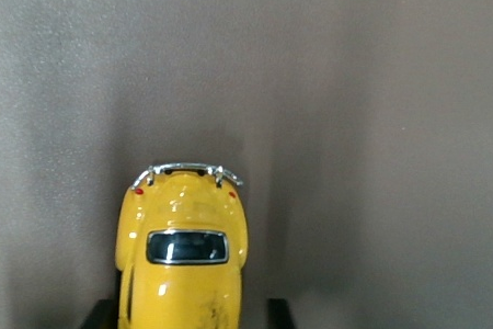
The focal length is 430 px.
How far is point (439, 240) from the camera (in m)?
0.183
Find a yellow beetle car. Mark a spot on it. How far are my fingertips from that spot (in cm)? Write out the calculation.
Where the fingertips would meet: pixel (192, 320), depth ≈ 16.4 cm
Yellow beetle car: pixel (183, 228), depth ≈ 13.2 cm
Forward = object depth − fingertip depth = 13.2 − 16.4 = -3.2 cm
Right of the fingertips ≈ -0.1 cm
Down from the fingertips ≈ -4.1 cm
Total distance = √(forward² + right² + down²) = √((-3.2)² + (-0.1)² + (-4.1)²) = 5.2 cm
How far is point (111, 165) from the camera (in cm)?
15.6
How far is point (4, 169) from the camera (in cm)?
14.9
